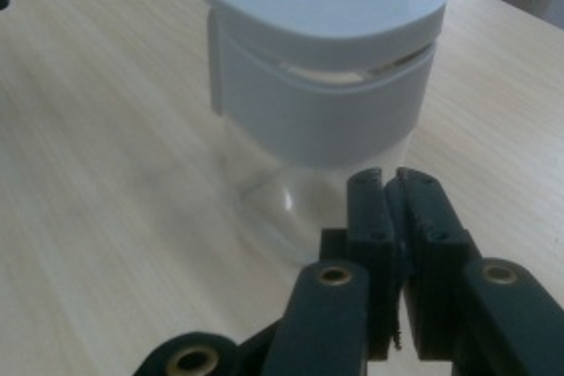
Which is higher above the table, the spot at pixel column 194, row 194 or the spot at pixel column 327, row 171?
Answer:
the spot at pixel column 327, row 171
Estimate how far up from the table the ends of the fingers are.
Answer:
approx. 3.9 in
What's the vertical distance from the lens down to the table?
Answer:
approx. 7.2 in
